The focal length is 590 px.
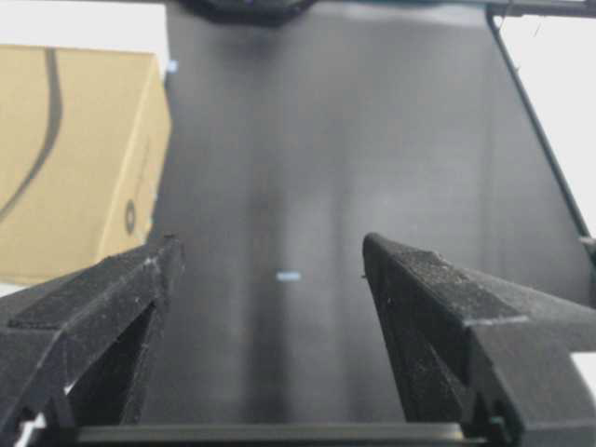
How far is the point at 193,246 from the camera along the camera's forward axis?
1.570 ft

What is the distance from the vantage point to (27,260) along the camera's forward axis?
32.4 cm

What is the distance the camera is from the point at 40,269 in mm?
320

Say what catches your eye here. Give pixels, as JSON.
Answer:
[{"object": "box", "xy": [75, 158]}]

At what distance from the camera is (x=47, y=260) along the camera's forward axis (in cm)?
32.5

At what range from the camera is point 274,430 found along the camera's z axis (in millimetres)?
84

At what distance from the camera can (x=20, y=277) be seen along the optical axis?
0.318 m

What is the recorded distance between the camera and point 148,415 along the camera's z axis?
1.296 ft

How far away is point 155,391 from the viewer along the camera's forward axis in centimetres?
40.4
